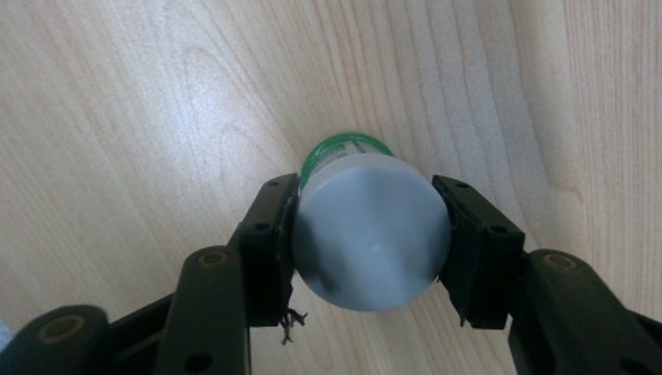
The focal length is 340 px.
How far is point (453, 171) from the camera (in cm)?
14.0
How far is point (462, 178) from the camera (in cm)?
14.1
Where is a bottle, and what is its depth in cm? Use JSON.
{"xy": [370, 232], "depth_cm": 7.2}
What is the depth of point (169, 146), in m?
0.128
